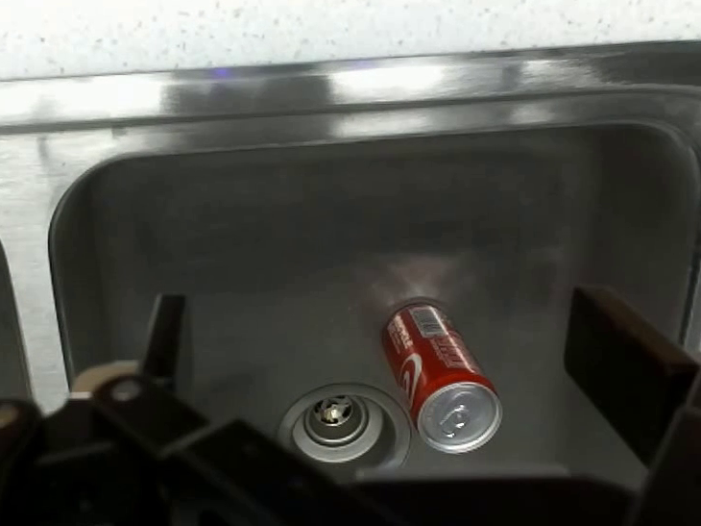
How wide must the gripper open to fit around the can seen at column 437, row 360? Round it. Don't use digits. two inches
